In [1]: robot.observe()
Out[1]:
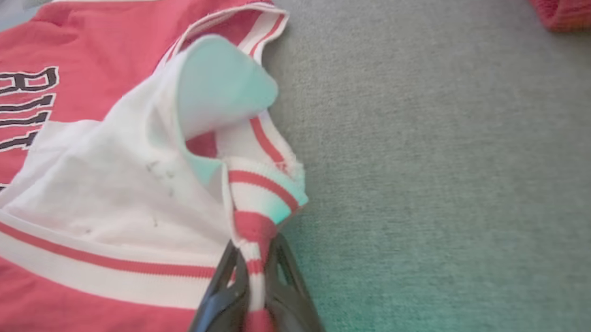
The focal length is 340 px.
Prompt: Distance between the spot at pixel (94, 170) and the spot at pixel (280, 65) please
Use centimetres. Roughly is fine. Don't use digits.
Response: Eleven centimetres

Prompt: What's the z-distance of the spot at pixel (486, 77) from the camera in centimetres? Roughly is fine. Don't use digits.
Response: Sixteen centimetres

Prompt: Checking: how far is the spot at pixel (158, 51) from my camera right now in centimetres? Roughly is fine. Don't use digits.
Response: Twenty centimetres

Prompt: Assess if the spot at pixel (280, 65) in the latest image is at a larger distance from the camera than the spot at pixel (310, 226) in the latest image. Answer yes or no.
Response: Yes

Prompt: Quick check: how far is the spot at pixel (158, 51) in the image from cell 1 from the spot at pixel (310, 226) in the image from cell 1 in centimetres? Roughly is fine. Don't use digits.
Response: Fourteen centimetres

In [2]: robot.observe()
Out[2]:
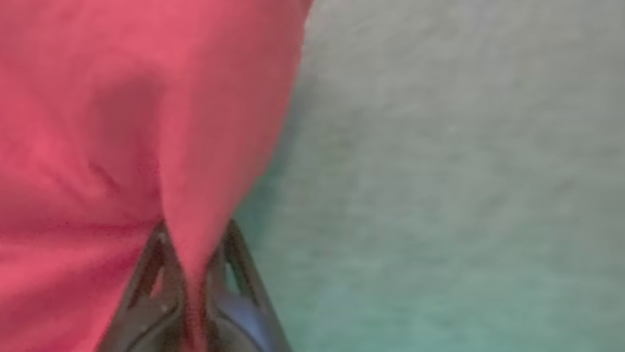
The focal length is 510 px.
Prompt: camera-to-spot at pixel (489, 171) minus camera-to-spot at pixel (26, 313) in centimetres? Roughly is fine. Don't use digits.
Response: Three centimetres

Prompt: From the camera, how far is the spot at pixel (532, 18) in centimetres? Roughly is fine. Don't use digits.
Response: Fourteen centimetres

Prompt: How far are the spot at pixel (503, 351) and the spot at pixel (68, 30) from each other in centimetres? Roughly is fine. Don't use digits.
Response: Ten centimetres

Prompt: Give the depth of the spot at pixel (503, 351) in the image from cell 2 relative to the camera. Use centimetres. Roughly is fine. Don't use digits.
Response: Ten centimetres

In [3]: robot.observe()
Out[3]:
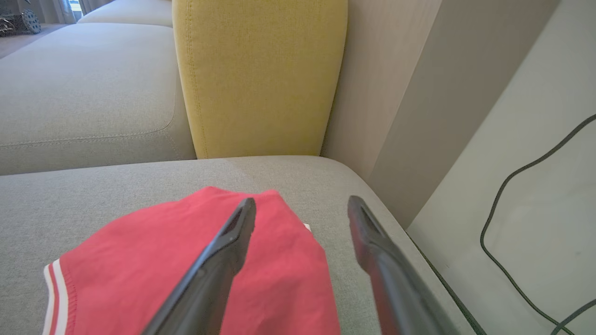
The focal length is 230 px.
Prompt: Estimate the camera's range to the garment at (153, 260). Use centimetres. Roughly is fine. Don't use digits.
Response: Sixteen centimetres

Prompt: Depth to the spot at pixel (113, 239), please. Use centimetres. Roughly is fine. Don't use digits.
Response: Eighteen centimetres

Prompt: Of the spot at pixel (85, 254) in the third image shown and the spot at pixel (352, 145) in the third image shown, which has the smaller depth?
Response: The spot at pixel (85, 254) in the third image shown

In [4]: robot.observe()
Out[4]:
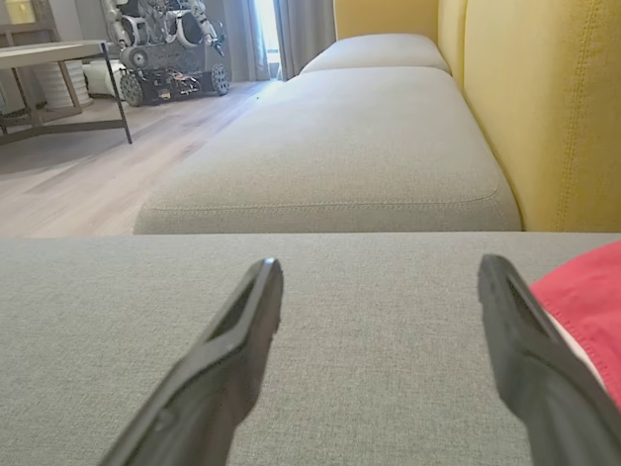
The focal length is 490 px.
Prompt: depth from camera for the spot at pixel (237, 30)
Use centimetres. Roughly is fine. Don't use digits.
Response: Three hundred seventy-five centimetres

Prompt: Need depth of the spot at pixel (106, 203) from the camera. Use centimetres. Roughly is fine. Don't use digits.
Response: One hundred seventy-five centimetres

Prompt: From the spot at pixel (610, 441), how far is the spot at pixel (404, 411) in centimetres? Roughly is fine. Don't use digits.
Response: Twenty-one centimetres

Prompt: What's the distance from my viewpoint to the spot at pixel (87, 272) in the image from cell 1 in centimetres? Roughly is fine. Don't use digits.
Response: Eleven centimetres

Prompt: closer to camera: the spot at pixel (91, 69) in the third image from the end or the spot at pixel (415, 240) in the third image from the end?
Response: The spot at pixel (91, 69) in the third image from the end

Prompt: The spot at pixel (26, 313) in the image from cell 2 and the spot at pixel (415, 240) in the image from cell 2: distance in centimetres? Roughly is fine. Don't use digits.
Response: Eight centimetres

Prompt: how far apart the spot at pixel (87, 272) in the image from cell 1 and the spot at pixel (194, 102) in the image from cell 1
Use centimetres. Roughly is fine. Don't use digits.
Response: Seven centimetres

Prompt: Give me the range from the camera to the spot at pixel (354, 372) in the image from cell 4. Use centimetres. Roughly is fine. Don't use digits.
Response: Twenty-nine centimetres

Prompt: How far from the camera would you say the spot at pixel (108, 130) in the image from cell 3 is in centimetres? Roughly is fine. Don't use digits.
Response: Forty-five centimetres

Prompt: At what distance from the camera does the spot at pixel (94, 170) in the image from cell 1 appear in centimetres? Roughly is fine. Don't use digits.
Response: Twelve centimetres

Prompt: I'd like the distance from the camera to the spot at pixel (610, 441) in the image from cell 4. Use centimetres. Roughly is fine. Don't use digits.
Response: Six centimetres

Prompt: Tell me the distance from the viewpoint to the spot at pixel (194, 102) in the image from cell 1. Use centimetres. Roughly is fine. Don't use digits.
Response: Eleven centimetres

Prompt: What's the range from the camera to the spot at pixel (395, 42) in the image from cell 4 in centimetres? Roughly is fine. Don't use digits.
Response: Two hundred twenty-nine centimetres

